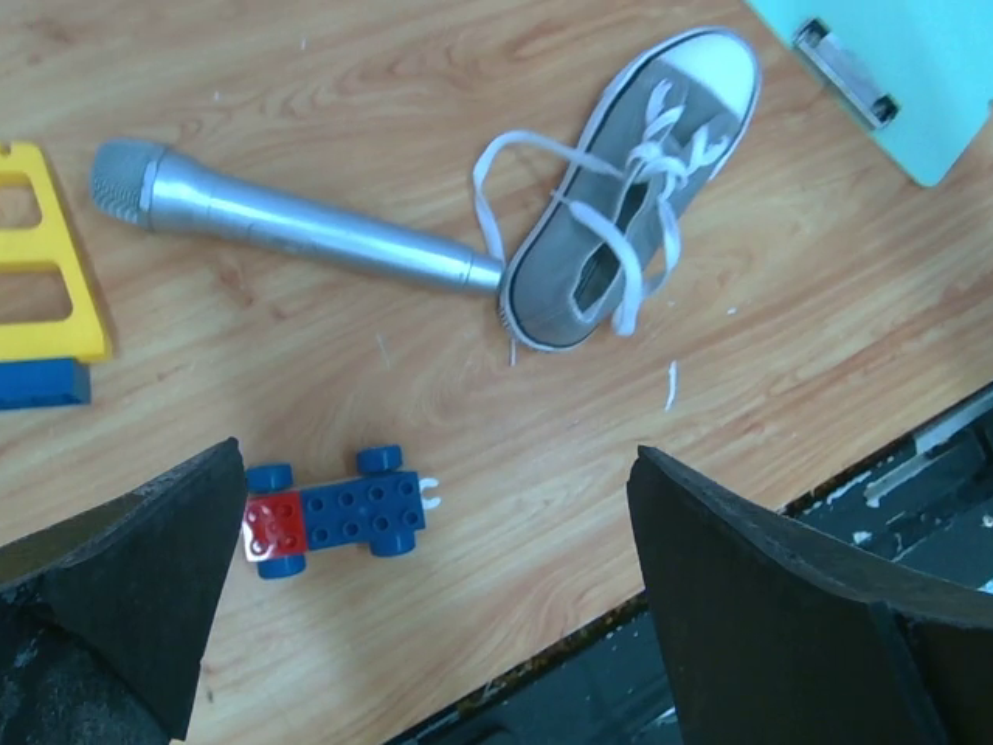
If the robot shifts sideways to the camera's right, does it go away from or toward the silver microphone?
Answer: away from
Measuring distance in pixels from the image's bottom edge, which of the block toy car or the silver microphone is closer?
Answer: the block toy car
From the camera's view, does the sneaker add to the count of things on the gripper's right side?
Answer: yes
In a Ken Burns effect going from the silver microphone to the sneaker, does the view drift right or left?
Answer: right
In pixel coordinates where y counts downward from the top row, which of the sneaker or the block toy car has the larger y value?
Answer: the block toy car
